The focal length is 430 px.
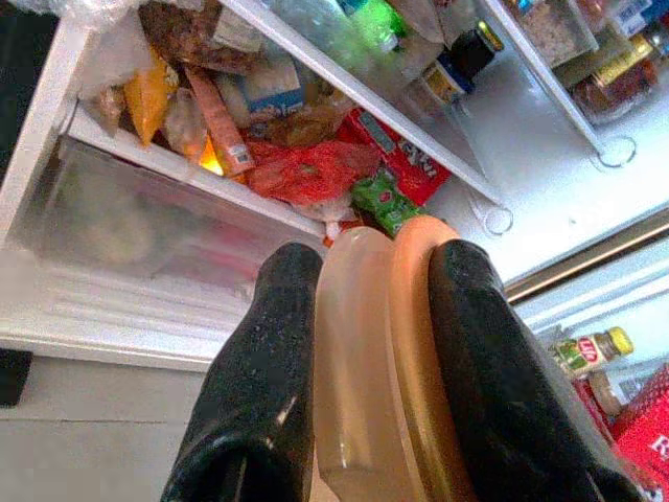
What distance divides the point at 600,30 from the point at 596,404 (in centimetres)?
38.5

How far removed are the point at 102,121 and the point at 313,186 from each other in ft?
0.749

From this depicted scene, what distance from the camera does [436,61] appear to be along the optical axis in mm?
614

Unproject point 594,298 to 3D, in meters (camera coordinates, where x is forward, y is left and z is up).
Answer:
(0.501, -0.302, -0.056)

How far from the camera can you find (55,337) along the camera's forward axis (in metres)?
0.485

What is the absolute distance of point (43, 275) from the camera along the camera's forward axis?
0.497 meters

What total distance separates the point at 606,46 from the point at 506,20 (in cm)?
16.1

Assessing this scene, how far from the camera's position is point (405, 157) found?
561 mm

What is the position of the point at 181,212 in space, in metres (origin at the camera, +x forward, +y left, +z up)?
(0.485, 0.183, 0.044)

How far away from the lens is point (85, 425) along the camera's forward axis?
20.74 inches

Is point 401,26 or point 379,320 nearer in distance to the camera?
point 379,320

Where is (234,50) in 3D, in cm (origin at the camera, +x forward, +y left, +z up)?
(43.0, 10.8, 20.5)

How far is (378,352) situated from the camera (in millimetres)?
74

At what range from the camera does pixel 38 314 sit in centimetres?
48.1

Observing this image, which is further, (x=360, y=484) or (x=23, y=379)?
(x=23, y=379)

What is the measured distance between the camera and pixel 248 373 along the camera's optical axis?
0.060m

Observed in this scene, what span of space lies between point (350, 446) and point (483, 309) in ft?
0.100

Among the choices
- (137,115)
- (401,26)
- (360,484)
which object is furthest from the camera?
(401,26)

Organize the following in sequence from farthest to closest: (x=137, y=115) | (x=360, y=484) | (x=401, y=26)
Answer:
(x=401, y=26) > (x=137, y=115) > (x=360, y=484)

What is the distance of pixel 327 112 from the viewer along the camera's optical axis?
1.661ft

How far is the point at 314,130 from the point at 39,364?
0.441 meters

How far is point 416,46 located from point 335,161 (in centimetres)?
21.1
